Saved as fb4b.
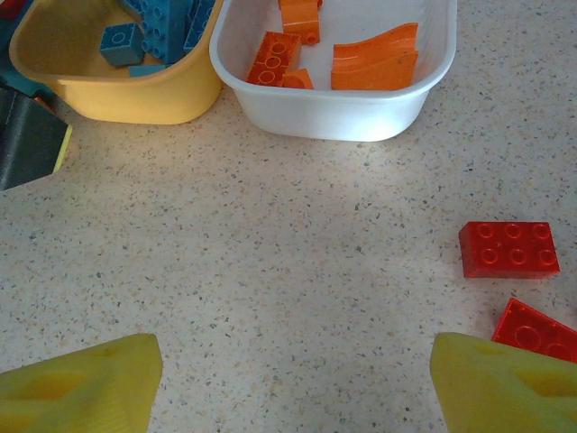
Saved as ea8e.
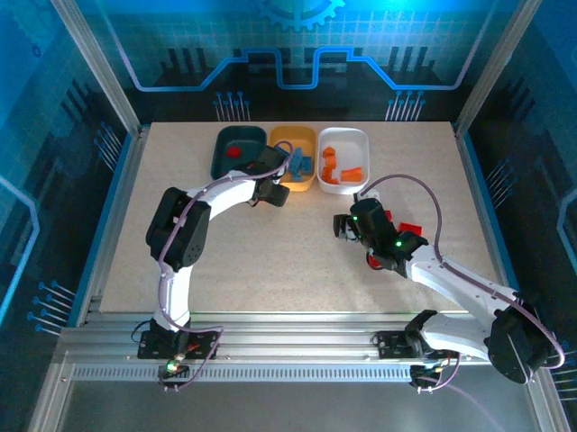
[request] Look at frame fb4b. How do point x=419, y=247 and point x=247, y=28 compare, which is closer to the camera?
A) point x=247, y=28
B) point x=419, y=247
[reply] B
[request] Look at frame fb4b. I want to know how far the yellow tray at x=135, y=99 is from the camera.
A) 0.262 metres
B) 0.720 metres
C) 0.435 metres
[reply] A
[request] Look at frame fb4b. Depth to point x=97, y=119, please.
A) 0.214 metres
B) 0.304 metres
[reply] B
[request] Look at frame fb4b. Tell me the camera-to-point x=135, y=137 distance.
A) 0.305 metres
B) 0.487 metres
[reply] A
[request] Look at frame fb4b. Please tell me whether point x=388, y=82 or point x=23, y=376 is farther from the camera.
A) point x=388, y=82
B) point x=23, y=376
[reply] A
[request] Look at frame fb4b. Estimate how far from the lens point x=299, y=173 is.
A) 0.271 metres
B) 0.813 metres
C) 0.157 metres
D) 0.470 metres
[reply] A
